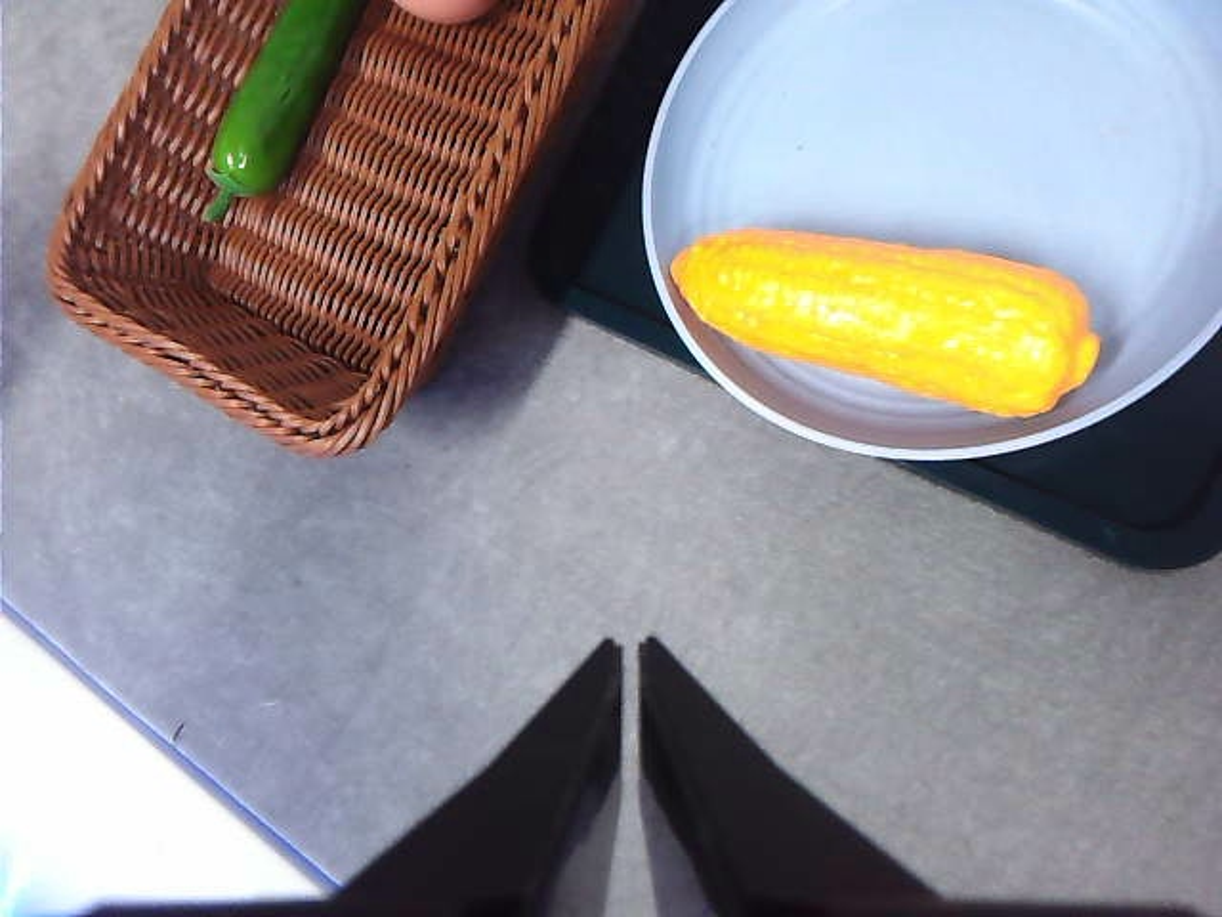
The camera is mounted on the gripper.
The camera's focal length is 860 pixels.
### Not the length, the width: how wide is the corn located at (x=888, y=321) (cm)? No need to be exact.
4 centimeters.

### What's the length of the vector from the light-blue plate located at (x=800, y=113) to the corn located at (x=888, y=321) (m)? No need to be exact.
0.11 meters.

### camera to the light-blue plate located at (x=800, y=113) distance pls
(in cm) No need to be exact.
33 centimeters.

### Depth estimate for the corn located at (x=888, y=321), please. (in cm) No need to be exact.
27 centimeters.

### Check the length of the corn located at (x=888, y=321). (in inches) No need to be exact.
6 inches.

